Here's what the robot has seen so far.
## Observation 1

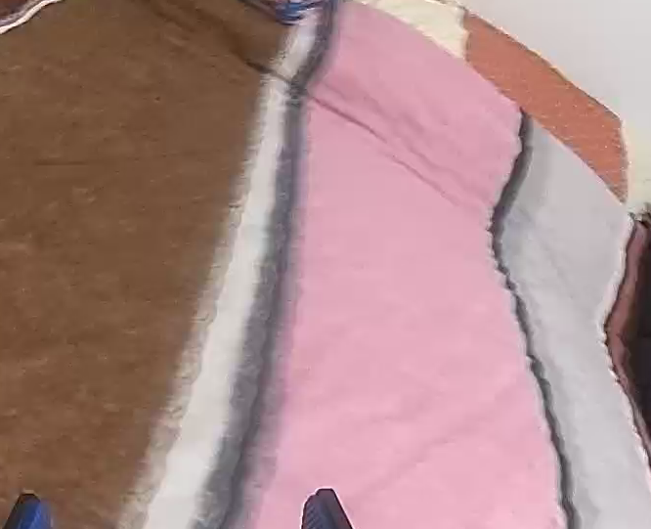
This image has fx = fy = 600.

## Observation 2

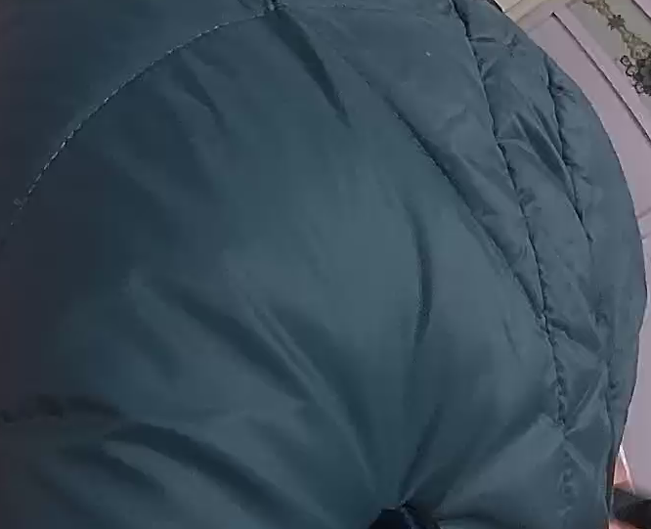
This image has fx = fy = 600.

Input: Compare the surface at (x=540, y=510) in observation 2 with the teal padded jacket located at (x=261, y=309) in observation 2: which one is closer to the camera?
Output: teal padded jacket located at (x=261, y=309) in observation 2
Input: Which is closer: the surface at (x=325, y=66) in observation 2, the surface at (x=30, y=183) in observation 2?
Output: surface at (x=30, y=183) in observation 2
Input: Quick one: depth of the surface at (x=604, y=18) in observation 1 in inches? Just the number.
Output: 45.9
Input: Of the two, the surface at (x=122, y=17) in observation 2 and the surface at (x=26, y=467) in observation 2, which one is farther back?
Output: surface at (x=122, y=17) in observation 2
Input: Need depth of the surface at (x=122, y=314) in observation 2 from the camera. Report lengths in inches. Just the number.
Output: 3.3
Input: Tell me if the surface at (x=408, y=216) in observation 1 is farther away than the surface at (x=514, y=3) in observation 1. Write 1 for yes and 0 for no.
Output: 0
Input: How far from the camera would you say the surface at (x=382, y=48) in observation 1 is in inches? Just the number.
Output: 34.0
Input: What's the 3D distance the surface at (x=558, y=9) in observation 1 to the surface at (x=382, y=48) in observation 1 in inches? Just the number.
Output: 22.9
